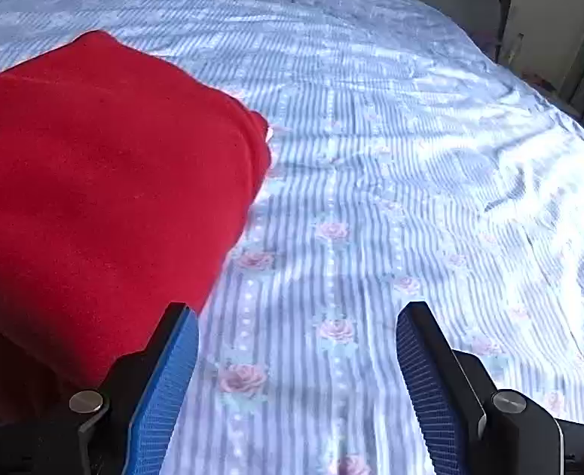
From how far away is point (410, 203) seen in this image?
386mm

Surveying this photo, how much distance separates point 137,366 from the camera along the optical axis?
0.090 m

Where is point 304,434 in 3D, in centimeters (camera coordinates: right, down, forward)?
(0.5, 9.5, 20.9)

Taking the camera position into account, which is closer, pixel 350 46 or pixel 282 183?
pixel 282 183

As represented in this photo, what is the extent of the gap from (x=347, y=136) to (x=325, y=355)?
247mm

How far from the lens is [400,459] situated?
210 millimetres

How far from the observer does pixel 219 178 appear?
0.228m

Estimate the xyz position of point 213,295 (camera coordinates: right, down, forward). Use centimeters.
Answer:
(-4.4, 3.3, 25.6)

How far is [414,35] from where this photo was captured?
124.8 centimetres

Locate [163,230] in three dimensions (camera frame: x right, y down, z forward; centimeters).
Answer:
(-5.2, -0.2, 18.4)

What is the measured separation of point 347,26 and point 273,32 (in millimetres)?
295

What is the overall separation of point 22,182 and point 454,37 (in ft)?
4.833

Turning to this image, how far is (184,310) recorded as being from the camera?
114 millimetres

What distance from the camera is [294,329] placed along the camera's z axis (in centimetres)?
25.5

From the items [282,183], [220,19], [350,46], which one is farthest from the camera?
[350,46]

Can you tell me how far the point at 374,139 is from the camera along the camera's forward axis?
0.440 metres

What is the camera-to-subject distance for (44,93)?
0.179 m

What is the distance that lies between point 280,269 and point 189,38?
37.8 centimetres

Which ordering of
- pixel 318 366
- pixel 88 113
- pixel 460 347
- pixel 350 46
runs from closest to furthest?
pixel 88 113 → pixel 318 366 → pixel 460 347 → pixel 350 46

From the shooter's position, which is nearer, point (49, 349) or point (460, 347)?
point (49, 349)

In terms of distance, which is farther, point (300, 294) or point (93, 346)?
point (300, 294)

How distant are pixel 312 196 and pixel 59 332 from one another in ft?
0.779

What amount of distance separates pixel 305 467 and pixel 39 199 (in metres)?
0.160
